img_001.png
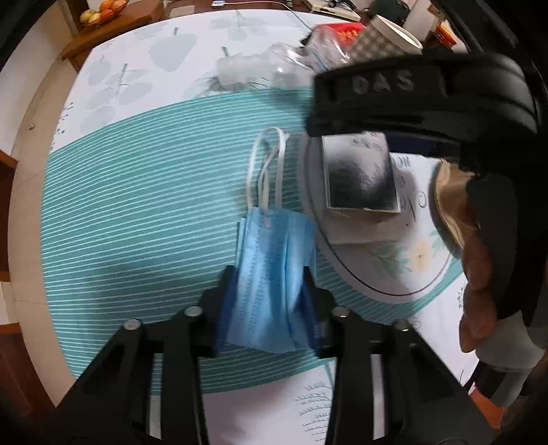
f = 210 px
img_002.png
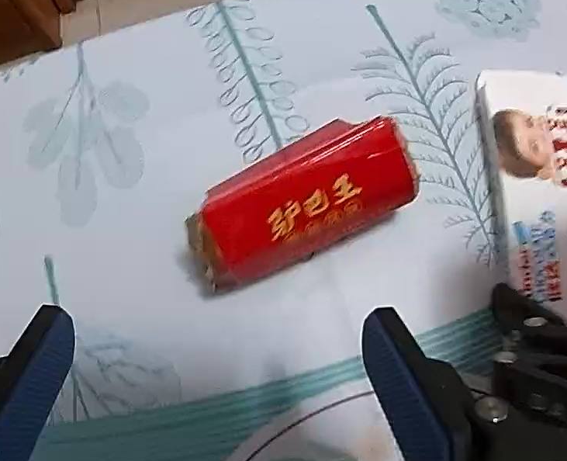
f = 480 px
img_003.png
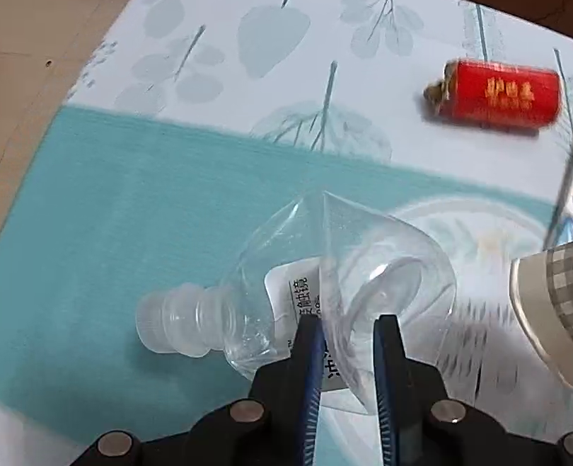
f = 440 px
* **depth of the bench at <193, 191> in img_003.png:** 0.30 m
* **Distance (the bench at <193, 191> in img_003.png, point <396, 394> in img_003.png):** 0.24 m
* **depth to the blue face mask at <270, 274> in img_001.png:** 0.11 m
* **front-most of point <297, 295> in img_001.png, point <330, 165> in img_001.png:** Point <297, 295> in img_001.png
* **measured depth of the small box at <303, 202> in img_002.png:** 0.19 m
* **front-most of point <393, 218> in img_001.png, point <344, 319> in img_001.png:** Point <344, 319> in img_001.png
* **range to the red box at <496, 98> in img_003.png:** 0.29 m
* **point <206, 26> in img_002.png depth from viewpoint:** 0.27 m
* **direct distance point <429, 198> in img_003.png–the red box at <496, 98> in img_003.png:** 0.09 m
